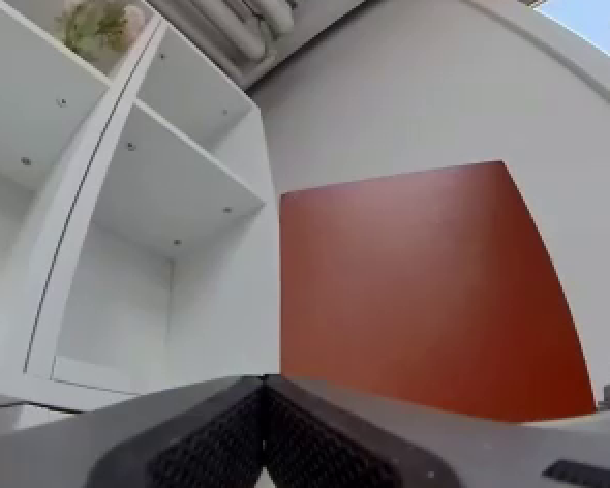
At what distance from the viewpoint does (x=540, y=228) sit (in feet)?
1.923

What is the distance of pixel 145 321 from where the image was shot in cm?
48.3

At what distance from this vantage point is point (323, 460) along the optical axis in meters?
0.079

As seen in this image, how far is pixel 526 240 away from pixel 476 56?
952mm

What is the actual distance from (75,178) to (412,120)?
902mm

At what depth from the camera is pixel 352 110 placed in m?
1.043

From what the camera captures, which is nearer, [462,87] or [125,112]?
[125,112]

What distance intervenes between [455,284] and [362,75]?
3.701 feet

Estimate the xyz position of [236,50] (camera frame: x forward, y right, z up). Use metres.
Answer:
(1.150, -0.274, 0.820)

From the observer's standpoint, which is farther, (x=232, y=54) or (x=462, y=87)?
(x=232, y=54)

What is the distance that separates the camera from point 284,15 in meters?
1.044

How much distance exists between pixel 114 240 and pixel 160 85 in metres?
0.355

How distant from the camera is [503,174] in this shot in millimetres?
205

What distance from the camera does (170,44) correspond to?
514 mm

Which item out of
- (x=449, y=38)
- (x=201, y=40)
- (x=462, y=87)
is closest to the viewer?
(x=462, y=87)

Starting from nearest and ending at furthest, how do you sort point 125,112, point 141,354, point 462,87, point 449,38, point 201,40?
point 125,112, point 141,354, point 462,87, point 449,38, point 201,40

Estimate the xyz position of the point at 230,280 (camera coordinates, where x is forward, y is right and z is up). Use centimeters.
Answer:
(48.5, -11.7, -5.9)

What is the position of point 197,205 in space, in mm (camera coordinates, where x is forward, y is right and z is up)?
(478, -172, 61)

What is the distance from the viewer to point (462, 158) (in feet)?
2.459

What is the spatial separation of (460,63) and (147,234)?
1014 mm

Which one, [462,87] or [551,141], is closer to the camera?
[551,141]

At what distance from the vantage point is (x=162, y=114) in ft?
2.087

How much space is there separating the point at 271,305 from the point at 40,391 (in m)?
0.308
